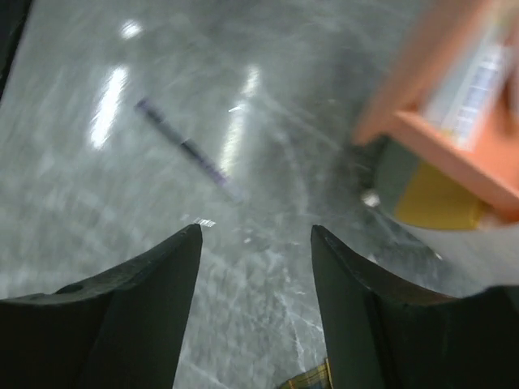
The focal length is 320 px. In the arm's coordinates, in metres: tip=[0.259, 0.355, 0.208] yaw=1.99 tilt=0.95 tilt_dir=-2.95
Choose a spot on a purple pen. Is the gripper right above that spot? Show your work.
Purple pen: pixel (157, 119)
Where the gripper would land: (208, 217)
Error right in the picture ≈ -0.051 m
Error up in the picture ≈ 0.098 m
Picture right, in the arm's axes = (cos(yaw), sin(yaw)) = (cos(1.99), sin(1.99)) = (-0.407, 0.913)
Picture up, in the arm's axes = (-sin(yaw), cos(yaw)) = (-0.913, -0.407)
Move = error right · picture right + error up · picture up = -0.051 · (-0.407, 0.913) + 0.098 · (-0.913, -0.407) = (-0.069, -0.086) m
New position = tip + move = (0.259, 0.355) + (-0.069, -0.086) = (0.190, 0.269) m
Length of the move = √((-0.069)² + (-0.086)²) = 0.110 m
Lined up (within 0.02 m)? 0.110 ≥ 0.02, so no
